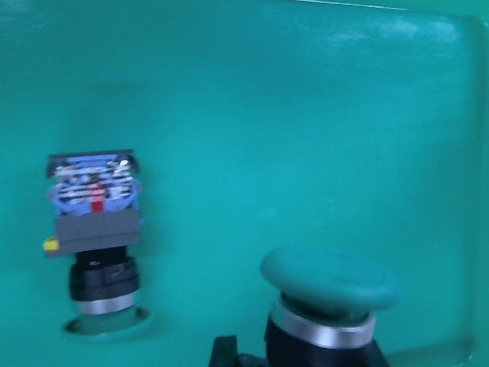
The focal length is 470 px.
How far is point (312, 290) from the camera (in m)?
0.13
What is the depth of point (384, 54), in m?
0.26
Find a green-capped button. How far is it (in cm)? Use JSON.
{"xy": [340, 284], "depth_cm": 12.7}
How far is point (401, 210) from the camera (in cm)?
27.2
